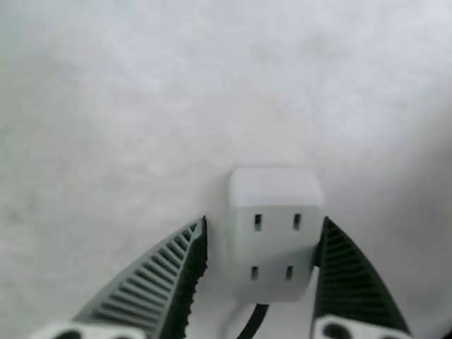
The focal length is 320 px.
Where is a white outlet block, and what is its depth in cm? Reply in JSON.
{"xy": [275, 191], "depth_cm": 9.5}
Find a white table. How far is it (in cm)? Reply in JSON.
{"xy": [142, 106], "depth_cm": 9.8}
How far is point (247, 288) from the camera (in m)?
0.108
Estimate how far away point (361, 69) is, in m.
0.095
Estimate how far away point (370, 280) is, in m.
0.088
